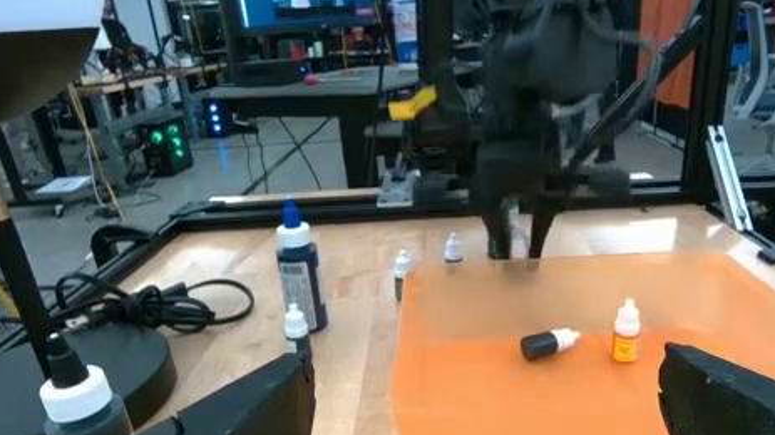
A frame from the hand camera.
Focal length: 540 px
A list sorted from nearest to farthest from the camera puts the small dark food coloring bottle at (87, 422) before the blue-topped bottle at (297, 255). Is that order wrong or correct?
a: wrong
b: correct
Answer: b
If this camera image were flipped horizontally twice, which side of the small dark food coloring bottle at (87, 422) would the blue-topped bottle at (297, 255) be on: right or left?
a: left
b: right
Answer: b
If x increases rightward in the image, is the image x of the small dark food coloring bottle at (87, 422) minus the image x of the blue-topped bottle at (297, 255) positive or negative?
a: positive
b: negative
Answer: b
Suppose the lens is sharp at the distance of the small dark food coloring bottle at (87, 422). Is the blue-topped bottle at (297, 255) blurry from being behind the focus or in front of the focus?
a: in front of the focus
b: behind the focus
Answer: b
